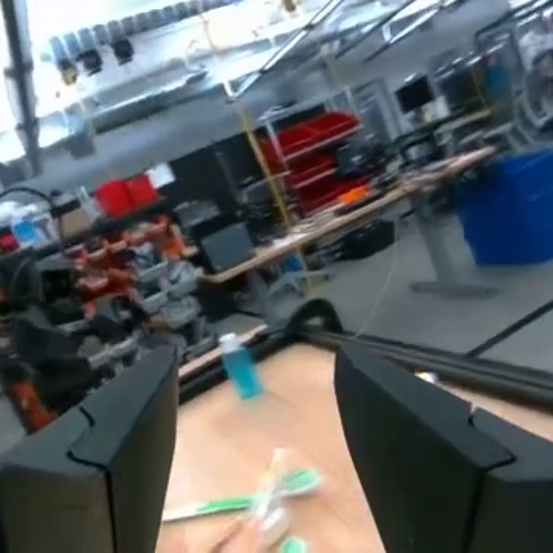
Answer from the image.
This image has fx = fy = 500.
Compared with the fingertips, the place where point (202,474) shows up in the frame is lower.
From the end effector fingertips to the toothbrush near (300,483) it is 36.7 cm.
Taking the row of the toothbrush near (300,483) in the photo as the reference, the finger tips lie above it.
